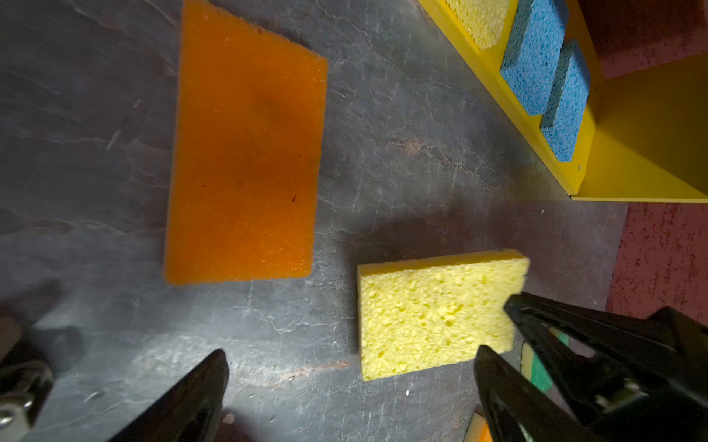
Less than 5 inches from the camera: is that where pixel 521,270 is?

No.

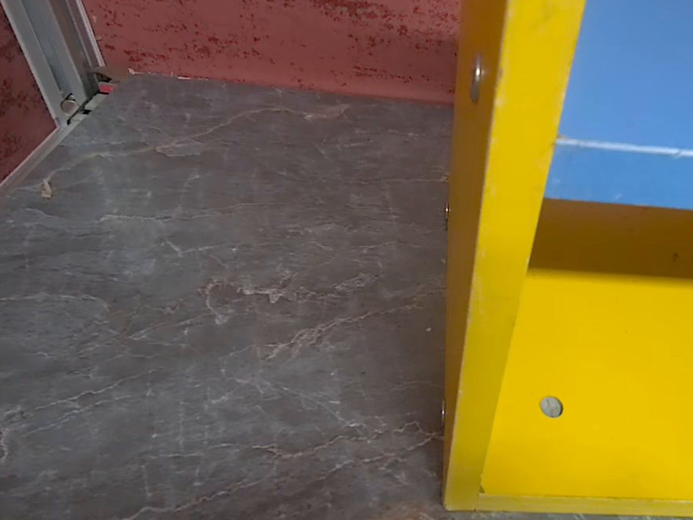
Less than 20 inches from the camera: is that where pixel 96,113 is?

Yes.

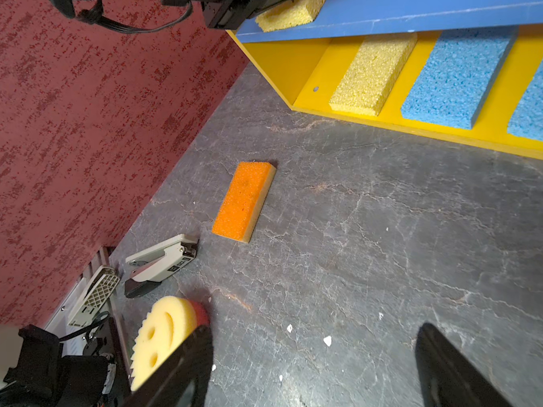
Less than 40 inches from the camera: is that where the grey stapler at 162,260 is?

Yes.

